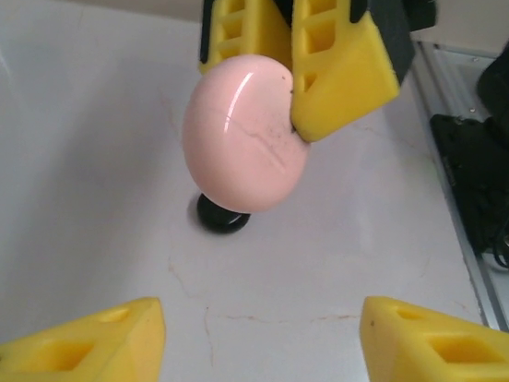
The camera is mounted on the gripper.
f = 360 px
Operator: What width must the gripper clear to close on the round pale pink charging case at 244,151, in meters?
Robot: roughly 0.034 m
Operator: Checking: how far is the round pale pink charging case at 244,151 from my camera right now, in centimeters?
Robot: roughly 10.2 cm
